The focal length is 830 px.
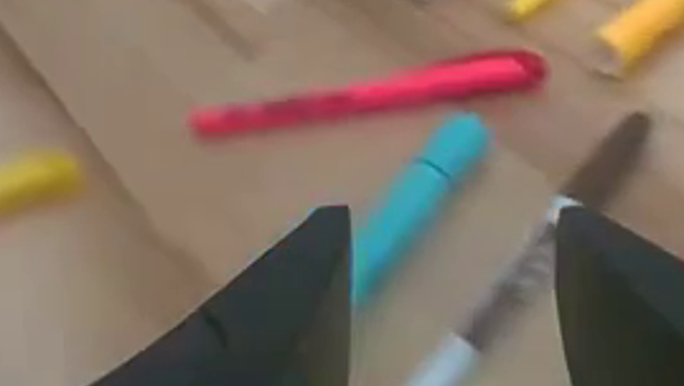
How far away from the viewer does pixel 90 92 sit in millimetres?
352

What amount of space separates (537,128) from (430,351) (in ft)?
0.32

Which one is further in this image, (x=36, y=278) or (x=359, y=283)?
(x=36, y=278)

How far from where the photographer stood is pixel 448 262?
0.861ft

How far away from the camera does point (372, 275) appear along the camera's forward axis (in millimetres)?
252

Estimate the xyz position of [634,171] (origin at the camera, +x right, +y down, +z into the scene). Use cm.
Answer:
(9.9, -0.7, 27.4)

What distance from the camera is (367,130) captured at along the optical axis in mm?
308

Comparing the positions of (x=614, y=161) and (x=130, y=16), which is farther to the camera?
(x=130, y=16)

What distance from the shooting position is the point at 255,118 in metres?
0.32

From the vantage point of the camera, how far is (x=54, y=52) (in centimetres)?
37.6

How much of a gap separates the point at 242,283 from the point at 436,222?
0.20 meters

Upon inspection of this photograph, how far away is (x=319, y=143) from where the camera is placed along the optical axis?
1.012 ft

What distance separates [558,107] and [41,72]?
22.4 cm

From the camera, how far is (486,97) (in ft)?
1.01

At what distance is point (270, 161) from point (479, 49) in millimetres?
96

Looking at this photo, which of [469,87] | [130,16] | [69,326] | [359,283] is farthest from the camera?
[130,16]

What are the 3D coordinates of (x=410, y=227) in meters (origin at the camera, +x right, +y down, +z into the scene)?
(0.022, 0.010, 0.261)

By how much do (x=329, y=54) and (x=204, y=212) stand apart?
0.09 m

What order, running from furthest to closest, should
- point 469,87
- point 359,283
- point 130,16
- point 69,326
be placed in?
point 130,16, point 469,87, point 69,326, point 359,283

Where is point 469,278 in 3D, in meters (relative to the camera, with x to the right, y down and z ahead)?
(0.040, 0.026, 0.258)

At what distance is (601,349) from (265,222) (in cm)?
20.5

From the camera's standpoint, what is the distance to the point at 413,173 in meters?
0.27

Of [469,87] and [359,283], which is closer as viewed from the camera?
[359,283]
